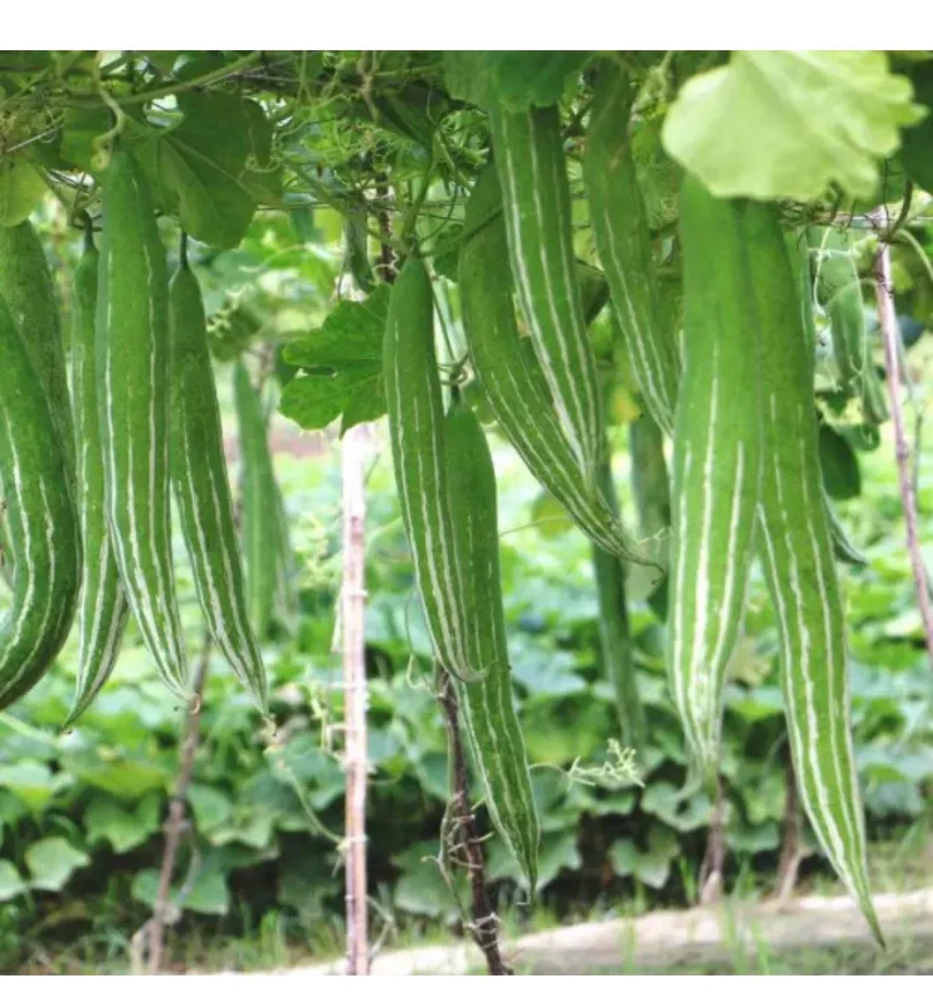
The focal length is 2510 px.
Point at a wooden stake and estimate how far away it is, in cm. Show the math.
Position in the image: (356, 695)
Opposite edges: (356, 426), (356, 973)
Apparent span = 973 − 426 = 547 px
Actual span ≈ 78.7 cm
Distance from the camera = focal length × actual span ÷ apparent span = 2510 × 78.7 ÷ 547 = 361.1 cm
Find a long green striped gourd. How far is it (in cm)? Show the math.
Position in the image: (802, 565)
Opposite edges: (757, 203), (878, 936)
Apparent span = √((878 − 757)² + (936 − 203)²) = 743 px
Actual span ≈ 52.3 cm
Distance from the camera = focal length × actual span ÷ apparent span = 2510 × 52.3 ÷ 743 = 176.7 cm
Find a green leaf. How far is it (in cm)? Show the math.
Position in the image: (790, 123)
Opposite edges: (662, 136), (921, 108)
Apparent span = √((921 − 662)² + (136 − 108)²) = 261 px
Actual span ≈ 16.5 cm
Distance from the camera = focal length × actual span ÷ apparent span = 2510 × 16.5 ÷ 261 = 158.7 cm
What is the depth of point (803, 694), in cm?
174.8
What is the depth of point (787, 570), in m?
1.768
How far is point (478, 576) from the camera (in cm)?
207.7
